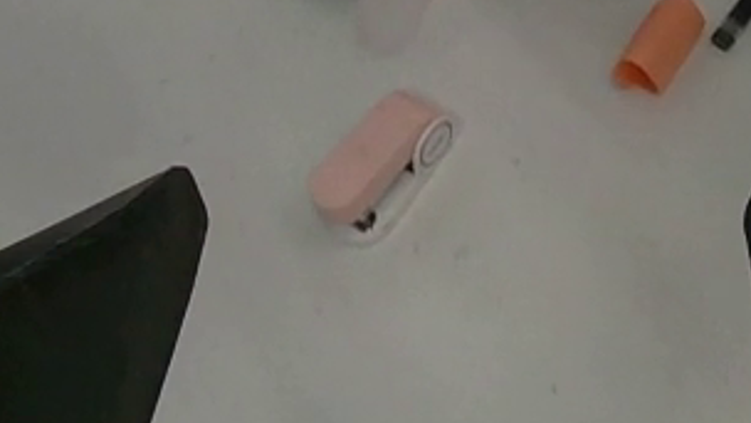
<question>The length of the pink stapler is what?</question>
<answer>Estimated 6.4 centimetres.</answer>
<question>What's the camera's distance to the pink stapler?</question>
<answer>About 37.6 centimetres from the camera.</answer>
